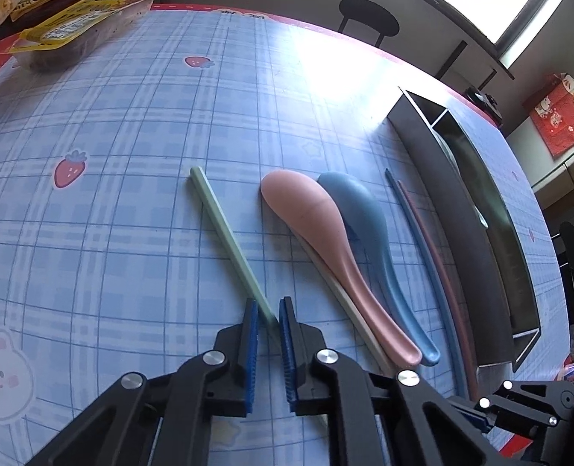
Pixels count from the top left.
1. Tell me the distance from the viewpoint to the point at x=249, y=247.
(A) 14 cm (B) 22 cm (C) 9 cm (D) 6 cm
(A) 14 cm
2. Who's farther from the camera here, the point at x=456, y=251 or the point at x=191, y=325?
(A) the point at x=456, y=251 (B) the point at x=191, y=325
(A) the point at x=456, y=251
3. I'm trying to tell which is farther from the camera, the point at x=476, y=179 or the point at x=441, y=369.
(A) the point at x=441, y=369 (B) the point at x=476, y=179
(B) the point at x=476, y=179
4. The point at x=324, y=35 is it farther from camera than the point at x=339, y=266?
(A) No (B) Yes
(B) Yes
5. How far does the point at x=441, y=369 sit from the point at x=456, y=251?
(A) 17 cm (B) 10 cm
(B) 10 cm
